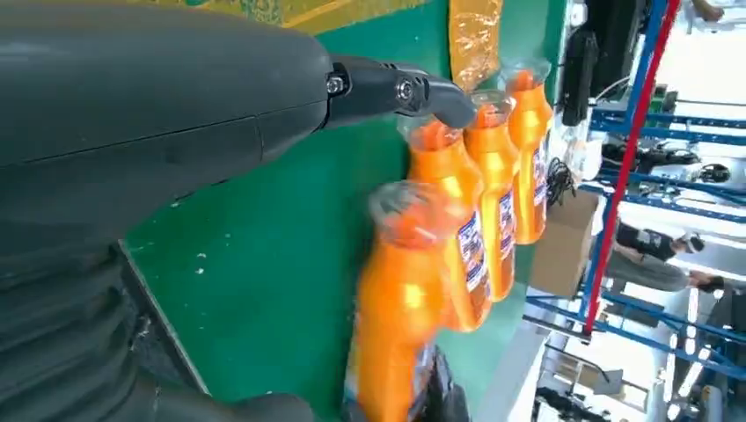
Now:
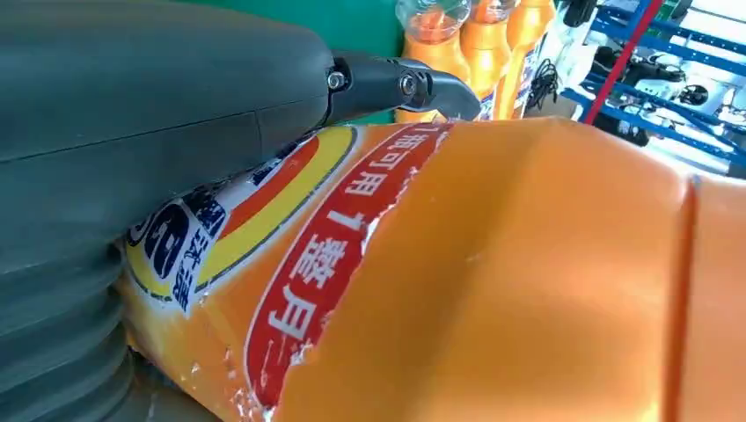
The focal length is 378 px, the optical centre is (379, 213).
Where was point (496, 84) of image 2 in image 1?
[511, 184]
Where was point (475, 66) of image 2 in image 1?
[485, 168]
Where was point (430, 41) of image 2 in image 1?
[435, 148]
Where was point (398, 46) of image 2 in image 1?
[404, 159]
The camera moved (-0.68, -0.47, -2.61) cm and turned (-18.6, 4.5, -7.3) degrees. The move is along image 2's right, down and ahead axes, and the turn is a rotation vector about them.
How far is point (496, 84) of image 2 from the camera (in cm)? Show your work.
In image 1: (511, 184)
Lens distortion: small
With the camera's turn undone = (511, 184) rotated by (18.6, -4.5, 7.3) degrees = (498, 72)
Parallax in y = 72 - 84 = -12 px
Pixels from centre = 72 - 213 = -141 px
Depth = (focal length * move down - pixels from centre * move ahead) / parallax = (378 * (-0.47) - (-141) * (-2.61)) / (-12) = (-177.66 - 368.01) / (-12) = -545.67 / (-12) = 45.5 cm
